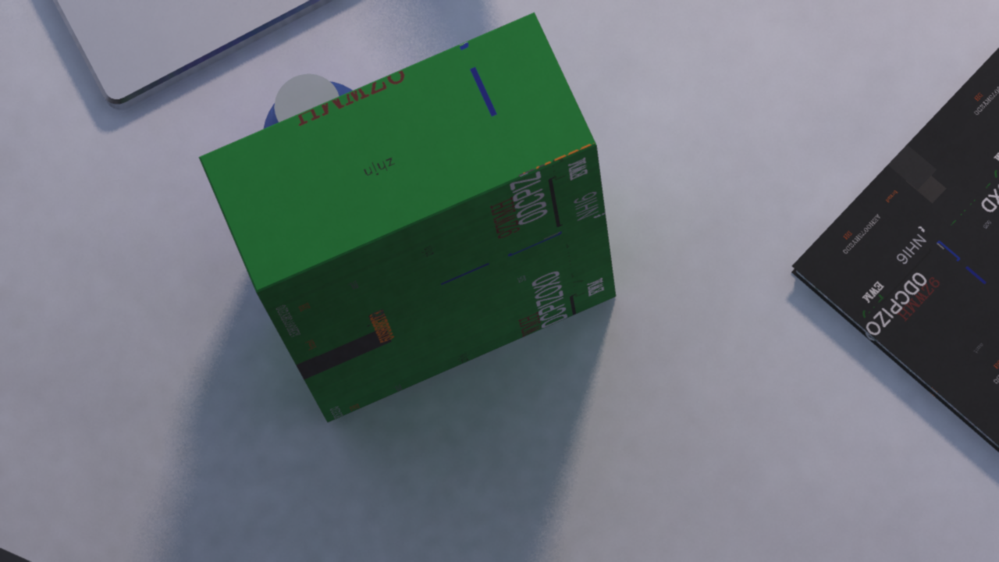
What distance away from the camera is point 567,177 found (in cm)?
127.2

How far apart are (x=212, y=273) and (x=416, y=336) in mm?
145

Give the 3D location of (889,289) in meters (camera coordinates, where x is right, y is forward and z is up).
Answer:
(0.187, 1.452, -0.004)

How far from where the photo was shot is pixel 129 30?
1.516 m

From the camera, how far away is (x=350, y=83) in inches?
59.56

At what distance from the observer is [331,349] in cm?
135.7

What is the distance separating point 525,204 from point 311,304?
10.0cm

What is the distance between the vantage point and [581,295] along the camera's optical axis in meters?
1.444

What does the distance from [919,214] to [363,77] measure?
0.285 m

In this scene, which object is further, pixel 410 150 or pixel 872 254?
pixel 872 254

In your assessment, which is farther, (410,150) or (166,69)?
(166,69)

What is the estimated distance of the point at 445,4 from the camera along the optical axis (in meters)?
1.521

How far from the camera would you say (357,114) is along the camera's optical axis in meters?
1.260

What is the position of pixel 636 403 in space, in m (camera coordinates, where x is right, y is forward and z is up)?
(0.066, 1.457, -0.059)

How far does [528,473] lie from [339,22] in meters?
0.252

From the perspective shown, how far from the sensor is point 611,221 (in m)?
1.483

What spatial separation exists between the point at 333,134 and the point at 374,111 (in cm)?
2.0

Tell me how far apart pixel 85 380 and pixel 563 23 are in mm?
296

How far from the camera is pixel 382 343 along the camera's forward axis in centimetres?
138.1

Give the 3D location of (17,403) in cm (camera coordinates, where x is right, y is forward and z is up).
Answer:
(-23.6, 147.9, -6.0)

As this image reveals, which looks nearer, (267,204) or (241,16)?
(267,204)
